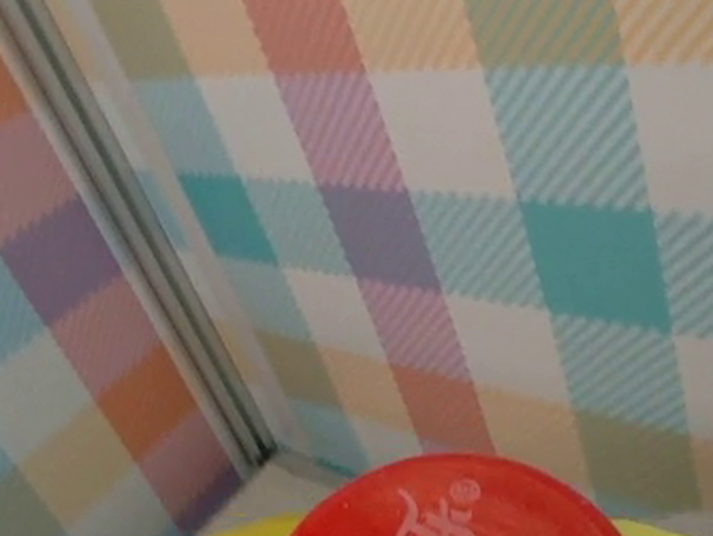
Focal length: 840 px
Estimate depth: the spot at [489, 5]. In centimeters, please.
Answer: 43.5 cm
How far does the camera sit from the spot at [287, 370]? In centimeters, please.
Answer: 83.0 cm
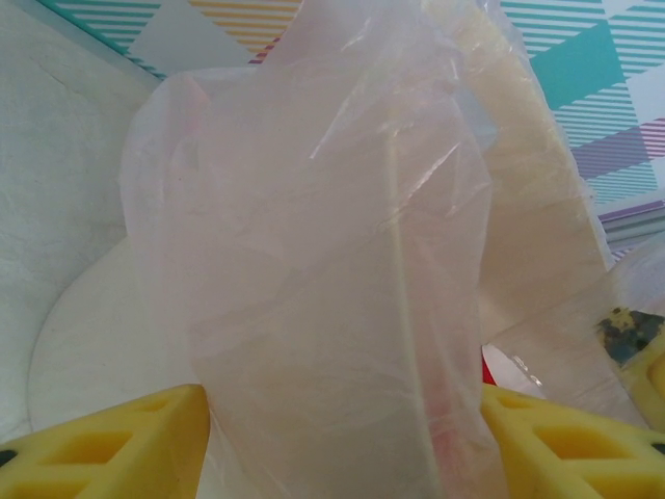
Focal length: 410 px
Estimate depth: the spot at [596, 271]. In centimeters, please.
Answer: 27.3 cm
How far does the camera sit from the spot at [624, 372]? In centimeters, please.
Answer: 17.3 cm
